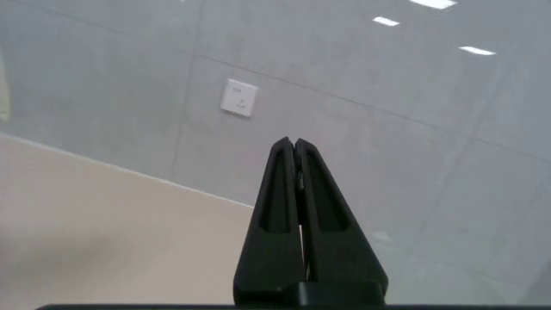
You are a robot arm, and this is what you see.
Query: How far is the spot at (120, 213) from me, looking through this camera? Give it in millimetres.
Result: 663 millimetres
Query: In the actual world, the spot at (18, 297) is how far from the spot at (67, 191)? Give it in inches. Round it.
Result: 12 inches
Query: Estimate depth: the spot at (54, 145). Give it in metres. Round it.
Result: 0.82 metres
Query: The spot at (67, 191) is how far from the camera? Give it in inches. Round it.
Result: 27 inches
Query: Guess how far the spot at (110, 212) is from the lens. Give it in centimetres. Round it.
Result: 65 centimetres
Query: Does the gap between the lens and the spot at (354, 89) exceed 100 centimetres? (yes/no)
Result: No
